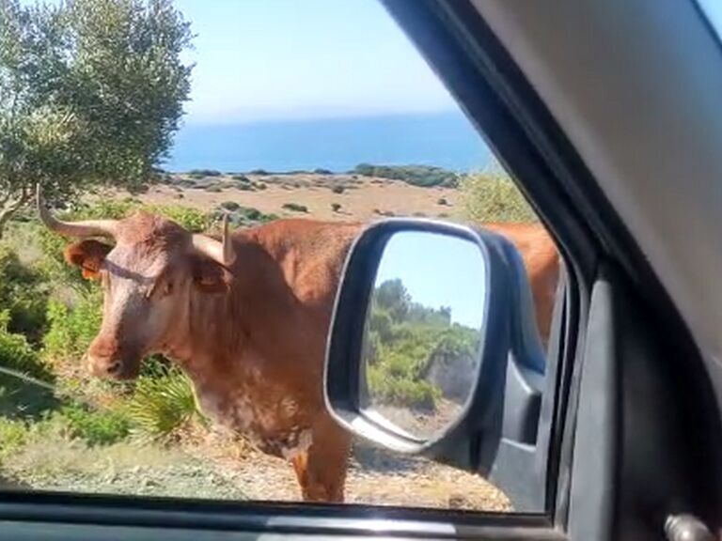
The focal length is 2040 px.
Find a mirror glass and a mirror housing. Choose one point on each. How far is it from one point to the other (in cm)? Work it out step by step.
Mirror glass: pixel (423, 333), depth ≈ 175.8 cm
Mirror housing: pixel (497, 378), depth ≈ 167.8 cm
Difference across the image ≈ 6.4 cm
Depth difference = 175.8 - 167.8 = 8.0 cm
Total distance = √(difference across the image² + depth difference²) = √(6.4² + 8.0²) = 10.2 cm
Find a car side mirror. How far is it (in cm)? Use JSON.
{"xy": [437, 348], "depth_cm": 174.6}
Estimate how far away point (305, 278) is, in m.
1.939
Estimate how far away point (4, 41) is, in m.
1.857
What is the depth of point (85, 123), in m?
1.861
